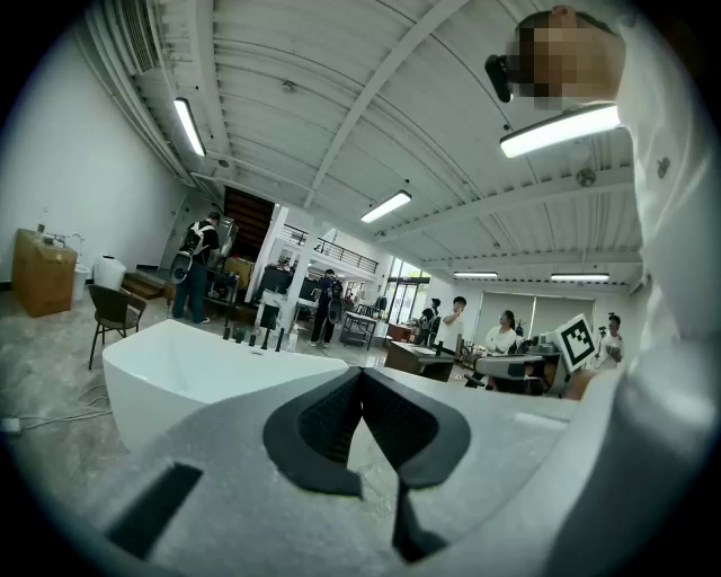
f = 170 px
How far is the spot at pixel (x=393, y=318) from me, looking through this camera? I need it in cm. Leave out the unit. 526.3
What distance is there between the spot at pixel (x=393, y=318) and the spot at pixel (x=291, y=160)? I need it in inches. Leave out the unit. 188.9
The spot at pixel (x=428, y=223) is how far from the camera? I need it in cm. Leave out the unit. 276.9
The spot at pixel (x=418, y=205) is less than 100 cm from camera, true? No
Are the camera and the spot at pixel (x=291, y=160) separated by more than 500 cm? No
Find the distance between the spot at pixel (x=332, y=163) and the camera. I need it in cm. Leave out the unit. 215.7
